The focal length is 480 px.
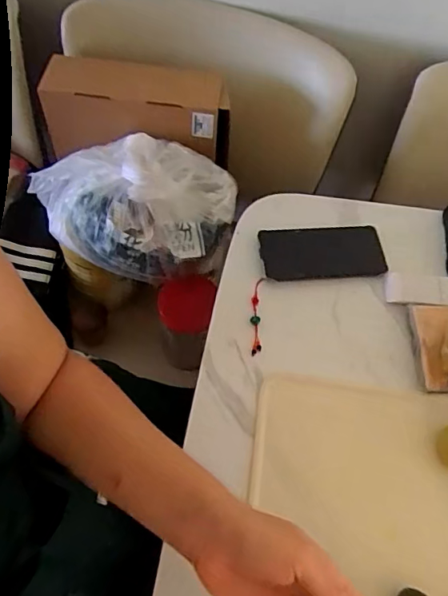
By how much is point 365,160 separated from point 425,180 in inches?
5.46

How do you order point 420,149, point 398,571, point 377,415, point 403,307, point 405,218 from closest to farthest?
1. point 398,571
2. point 377,415
3. point 403,307
4. point 405,218
5. point 420,149

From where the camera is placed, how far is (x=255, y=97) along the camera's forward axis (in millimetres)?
771

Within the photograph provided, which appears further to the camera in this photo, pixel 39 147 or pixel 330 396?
pixel 39 147

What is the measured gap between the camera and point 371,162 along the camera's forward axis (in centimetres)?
91.3

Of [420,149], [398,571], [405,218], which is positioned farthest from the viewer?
[420,149]

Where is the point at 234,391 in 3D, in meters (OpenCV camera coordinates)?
(0.012, 0.106, 0.539)

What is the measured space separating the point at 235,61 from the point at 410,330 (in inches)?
19.11

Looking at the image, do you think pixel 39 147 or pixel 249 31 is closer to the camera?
pixel 249 31

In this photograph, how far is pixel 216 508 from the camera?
0.344 m

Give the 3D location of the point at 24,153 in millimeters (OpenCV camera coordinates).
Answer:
(-366, -265, 881)

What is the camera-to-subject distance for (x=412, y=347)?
570 mm

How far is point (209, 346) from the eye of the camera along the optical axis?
1.840 ft

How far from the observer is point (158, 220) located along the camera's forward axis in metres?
0.646

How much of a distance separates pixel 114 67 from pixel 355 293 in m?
0.462

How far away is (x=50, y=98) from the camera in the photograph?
2.251 feet

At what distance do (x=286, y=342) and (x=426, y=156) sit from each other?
44.3cm

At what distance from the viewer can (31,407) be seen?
0.390 meters

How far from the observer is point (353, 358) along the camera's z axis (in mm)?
562

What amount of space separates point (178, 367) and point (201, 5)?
0.577 m

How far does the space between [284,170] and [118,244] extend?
0.352 meters

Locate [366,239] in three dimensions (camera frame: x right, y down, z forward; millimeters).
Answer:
(187, -78, 634)

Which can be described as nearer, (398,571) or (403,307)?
(398,571)
